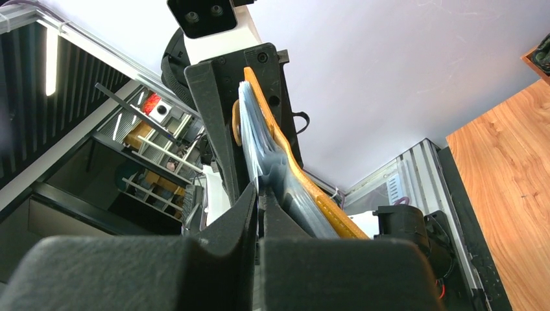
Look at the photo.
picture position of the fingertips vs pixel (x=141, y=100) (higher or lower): lower
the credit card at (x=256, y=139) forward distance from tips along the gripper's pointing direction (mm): 16
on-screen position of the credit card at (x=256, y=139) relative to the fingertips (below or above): above
